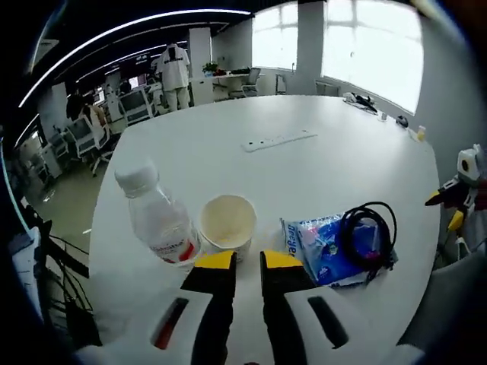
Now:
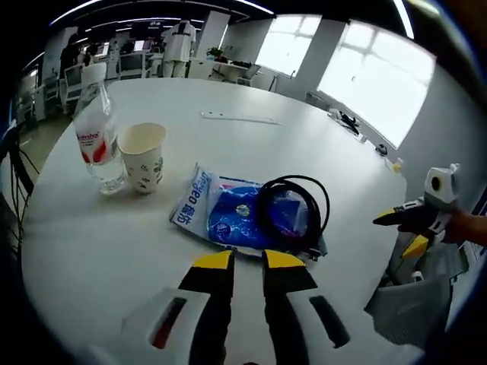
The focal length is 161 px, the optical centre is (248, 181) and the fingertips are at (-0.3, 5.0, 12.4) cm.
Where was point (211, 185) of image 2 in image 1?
[302, 237]
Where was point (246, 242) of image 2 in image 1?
[342, 275]
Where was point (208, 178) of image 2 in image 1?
[294, 229]
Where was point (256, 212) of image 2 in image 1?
[341, 246]
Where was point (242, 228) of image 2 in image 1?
[336, 264]
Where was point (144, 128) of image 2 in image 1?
[222, 204]
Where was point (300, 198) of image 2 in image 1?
[374, 222]
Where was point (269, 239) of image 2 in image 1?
[356, 265]
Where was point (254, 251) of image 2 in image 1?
[350, 280]
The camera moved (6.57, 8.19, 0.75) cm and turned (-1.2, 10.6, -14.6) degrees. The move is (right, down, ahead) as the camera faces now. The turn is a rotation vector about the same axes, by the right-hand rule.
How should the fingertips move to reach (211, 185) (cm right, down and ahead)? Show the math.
Same point in image 1: (302, 237)
Lens distortion: too large to triangulate
Estimated depth ≈ 21.5 cm
Right of the camera ≈ -5.1 cm
Down from the camera ≈ 0.7 cm
From the fingertips = (right, down, depth) - fingertips = (-5.1, 0.7, 21.5) - (-0.3, 5.0, 12.4) = (-4.8, -4.3, 9.1) cm
Would the fingertips close on that exact spot? no
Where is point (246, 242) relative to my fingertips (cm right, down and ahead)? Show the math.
Same point in image 1: (342, 275)
Lens distortion: too large to triangulate
Estimated depth ≈ 18.2 cm
Right of the camera ≈ -0.3 cm
Down from the camera ≈ 7.3 cm
From the fingertips = (right, down, depth) - fingertips = (-0.3, 7.3, 18.2) - (-0.3, 5.0, 12.4) = (0.0, 2.3, 5.8) cm
Would the fingertips close on that exact spot? no
